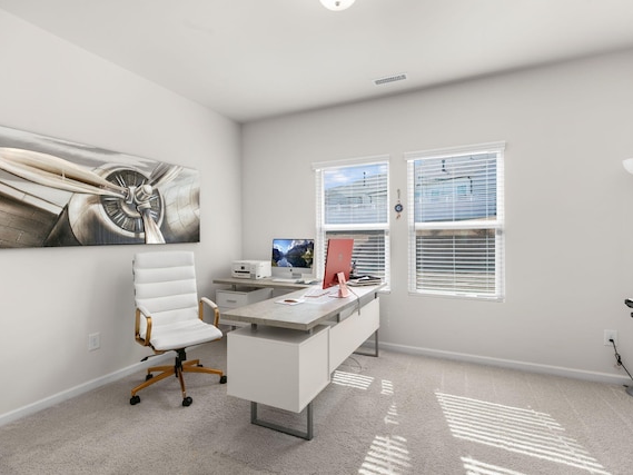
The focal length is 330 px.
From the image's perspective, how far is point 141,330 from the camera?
105 inches

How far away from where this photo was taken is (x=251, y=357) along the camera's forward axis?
193 centimetres

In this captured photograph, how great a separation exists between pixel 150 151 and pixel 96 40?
0.97 meters

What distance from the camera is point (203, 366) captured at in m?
3.15

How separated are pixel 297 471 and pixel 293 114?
3641 mm

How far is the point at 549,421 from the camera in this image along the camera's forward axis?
2.19 m

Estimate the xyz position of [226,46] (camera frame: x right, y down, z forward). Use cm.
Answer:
(-72, -154, 264)

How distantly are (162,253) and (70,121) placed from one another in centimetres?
125

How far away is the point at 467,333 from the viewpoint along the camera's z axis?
3.23 m

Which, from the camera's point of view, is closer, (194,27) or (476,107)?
(194,27)

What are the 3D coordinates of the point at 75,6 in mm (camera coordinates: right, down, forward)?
(-1601, -1535, 2181)

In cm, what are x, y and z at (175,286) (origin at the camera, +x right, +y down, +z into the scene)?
(-128, 45, 298)

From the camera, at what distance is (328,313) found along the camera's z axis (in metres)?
2.05

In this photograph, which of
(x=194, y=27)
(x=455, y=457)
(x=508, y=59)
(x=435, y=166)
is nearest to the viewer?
(x=455, y=457)

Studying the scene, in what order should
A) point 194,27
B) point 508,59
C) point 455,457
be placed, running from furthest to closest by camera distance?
1. point 508,59
2. point 194,27
3. point 455,457

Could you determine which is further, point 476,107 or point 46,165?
point 476,107

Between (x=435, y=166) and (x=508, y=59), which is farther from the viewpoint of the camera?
(x=435, y=166)

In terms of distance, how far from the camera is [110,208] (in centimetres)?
288

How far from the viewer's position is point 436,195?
3.42m

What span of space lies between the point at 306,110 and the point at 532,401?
3619 millimetres

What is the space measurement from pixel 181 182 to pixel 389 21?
98.3 inches

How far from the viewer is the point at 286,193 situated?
13.6 ft

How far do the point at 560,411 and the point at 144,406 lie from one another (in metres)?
3.01
